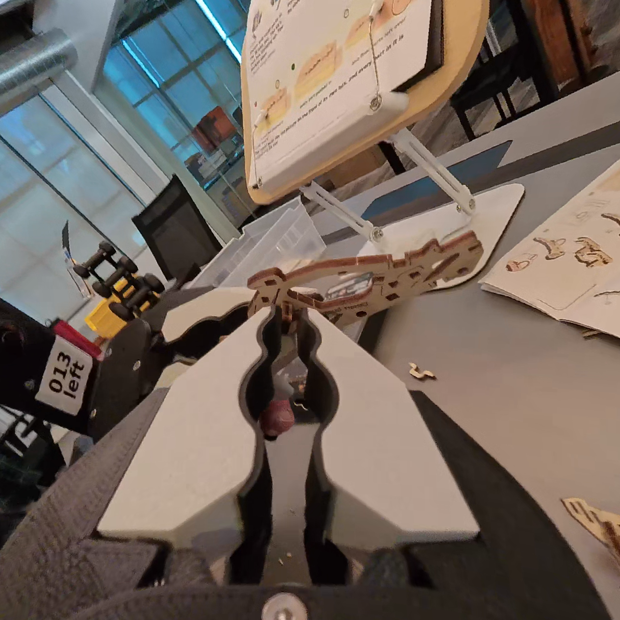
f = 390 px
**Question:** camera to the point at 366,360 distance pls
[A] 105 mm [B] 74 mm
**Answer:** [A] 105 mm

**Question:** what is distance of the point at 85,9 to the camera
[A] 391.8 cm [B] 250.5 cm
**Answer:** [A] 391.8 cm

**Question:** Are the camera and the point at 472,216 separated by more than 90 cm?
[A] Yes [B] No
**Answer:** [B] No

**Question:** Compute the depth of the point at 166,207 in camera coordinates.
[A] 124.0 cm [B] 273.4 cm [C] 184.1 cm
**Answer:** [C] 184.1 cm

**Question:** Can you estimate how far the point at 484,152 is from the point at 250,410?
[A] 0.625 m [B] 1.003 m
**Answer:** [A] 0.625 m

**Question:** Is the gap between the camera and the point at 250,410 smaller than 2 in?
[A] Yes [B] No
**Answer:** [B] No

